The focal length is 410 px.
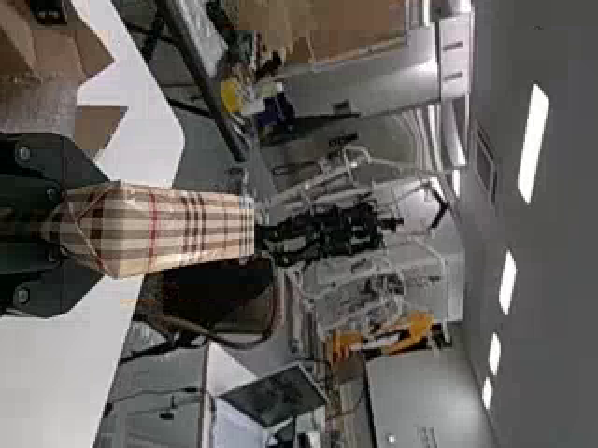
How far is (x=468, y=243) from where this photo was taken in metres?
7.00

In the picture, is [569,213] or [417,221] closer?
[569,213]

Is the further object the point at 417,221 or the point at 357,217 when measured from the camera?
the point at 417,221

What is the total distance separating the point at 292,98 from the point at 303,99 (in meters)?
0.16

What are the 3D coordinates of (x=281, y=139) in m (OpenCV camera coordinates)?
(-0.213, -0.991, 4.718)

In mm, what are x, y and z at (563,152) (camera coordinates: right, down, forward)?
(2141, -585, 3353)

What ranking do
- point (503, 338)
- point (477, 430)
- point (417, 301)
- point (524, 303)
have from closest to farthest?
1. point (524, 303)
2. point (503, 338)
3. point (417, 301)
4. point (477, 430)

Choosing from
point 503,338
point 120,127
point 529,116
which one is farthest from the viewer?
point 503,338

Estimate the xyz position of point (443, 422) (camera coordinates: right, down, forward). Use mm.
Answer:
(3098, 4279, 8809)

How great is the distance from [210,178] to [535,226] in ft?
10.77

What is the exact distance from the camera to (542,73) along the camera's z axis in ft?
11.22

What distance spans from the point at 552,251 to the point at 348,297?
2389 mm

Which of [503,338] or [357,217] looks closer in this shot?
[357,217]

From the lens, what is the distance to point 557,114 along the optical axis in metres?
3.32

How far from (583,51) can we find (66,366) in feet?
11.49

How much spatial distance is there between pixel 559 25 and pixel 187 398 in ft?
11.60

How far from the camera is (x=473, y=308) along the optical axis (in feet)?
25.14

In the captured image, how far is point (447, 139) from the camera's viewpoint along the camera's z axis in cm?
552.4

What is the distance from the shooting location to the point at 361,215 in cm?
310.8

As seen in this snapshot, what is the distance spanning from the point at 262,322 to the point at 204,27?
1076 mm

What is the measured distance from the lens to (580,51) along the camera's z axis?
112.19 inches

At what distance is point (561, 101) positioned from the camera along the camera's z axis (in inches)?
127.33

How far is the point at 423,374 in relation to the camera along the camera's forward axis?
9.50m
